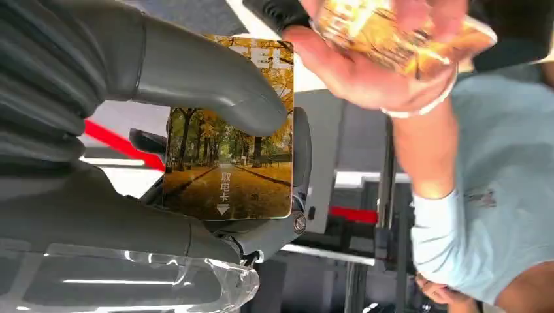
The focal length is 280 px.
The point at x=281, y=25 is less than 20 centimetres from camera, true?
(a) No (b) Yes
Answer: (a) No
